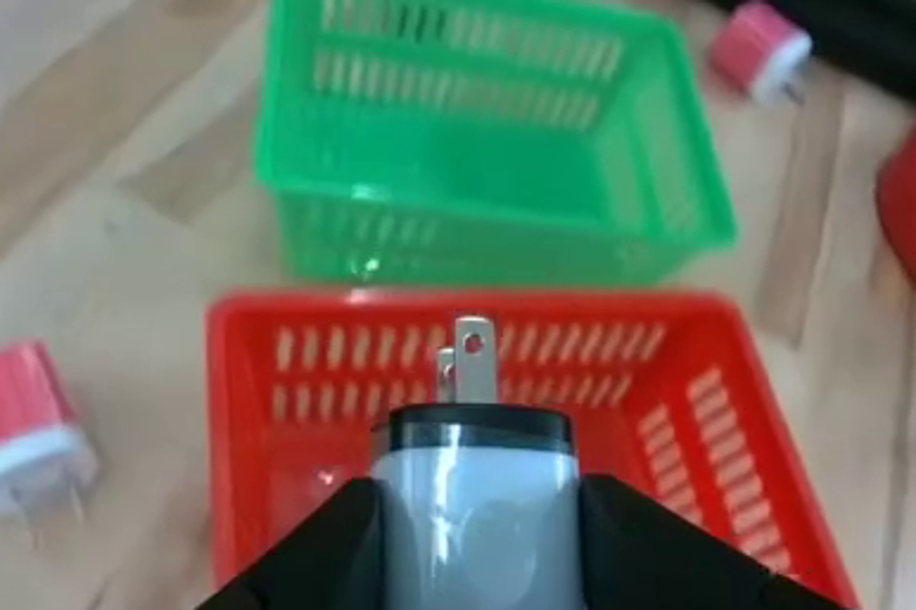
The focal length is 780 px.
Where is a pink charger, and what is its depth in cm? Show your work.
Location: (762, 48)
Endpoints: (726, 27), (793, 77)
Span in pixels = √((793 - 726)² + (77 - 27)²) = 84 px
True span ≈ 4.1 cm
Distance = focal length · true span / span in pixels = 780 · 4.1 / 84 = 38.1 cm
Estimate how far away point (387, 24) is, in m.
0.285
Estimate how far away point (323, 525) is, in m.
0.088
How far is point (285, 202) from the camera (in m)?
0.221
